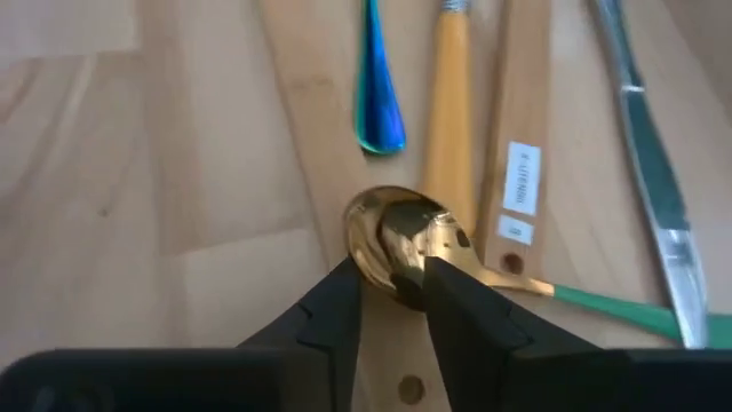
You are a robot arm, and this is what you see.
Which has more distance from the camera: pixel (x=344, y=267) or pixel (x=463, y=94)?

Pixel (x=463, y=94)

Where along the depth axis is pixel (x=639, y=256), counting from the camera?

14.1 cm

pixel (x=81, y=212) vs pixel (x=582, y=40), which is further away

Pixel (x=582, y=40)

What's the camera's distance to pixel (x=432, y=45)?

15.7 cm

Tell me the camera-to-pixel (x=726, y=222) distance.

15.3 cm

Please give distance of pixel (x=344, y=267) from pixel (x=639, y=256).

12.0 cm

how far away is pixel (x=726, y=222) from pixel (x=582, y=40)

10.0 cm

